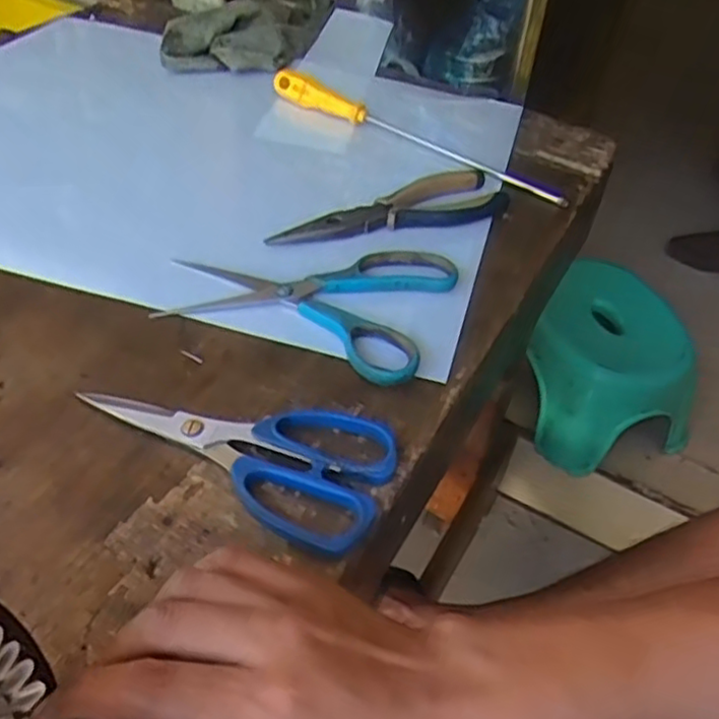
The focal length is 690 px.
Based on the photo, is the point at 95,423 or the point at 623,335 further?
the point at 623,335

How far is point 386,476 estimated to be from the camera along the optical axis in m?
0.363

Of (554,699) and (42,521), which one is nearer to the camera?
(554,699)

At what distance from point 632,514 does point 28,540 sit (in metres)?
0.907

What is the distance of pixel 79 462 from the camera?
1.204ft

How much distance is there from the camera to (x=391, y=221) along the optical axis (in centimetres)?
52.8

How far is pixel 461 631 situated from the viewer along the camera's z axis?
1.006ft

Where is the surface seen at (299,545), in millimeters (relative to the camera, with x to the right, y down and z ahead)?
(-30, 91, 338)

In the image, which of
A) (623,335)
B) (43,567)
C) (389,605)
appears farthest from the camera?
(623,335)

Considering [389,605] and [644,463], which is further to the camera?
[644,463]

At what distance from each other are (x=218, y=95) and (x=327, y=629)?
23.52 inches

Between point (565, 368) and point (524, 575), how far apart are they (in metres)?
0.354

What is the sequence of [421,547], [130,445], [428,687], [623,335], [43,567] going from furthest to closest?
1. [421,547]
2. [623,335]
3. [130,445]
4. [43,567]
5. [428,687]

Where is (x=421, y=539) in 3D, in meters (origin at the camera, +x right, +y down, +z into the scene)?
(0.101, 0.291, 1.115)

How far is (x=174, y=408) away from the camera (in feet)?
1.285

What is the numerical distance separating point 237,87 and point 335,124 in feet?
0.385

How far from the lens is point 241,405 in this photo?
40.6 centimetres

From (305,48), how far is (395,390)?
0.522 metres

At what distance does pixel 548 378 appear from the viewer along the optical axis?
37.71 inches

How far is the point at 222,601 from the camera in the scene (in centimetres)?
26.6

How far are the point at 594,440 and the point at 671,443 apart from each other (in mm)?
141

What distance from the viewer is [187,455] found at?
374 millimetres

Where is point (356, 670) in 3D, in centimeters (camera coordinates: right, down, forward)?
(-0.1, 11.9, 26.5)
